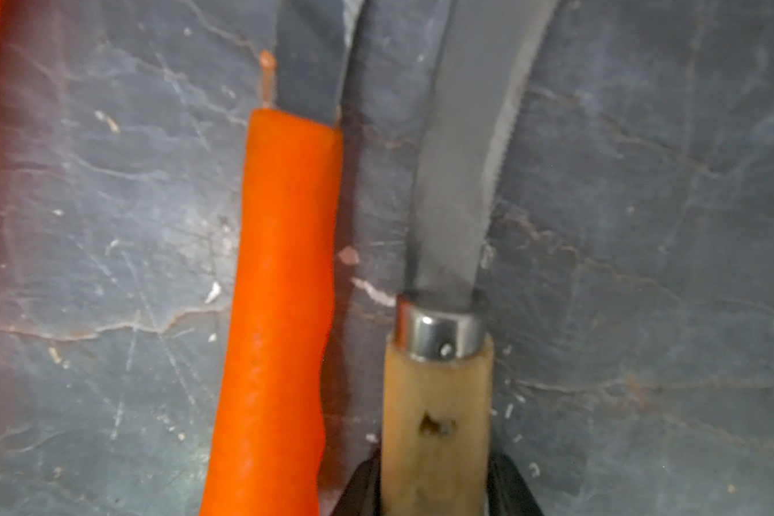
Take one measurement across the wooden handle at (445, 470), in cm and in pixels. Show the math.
Actual span: about 2.0 cm
Edge pixels: (381, 468), (486, 472)
Apparent span = sqrt((486 - 381)^2 + (472 - 468)^2) = 105 px
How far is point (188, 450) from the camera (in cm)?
9.4
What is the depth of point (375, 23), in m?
0.066
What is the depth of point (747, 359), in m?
0.085
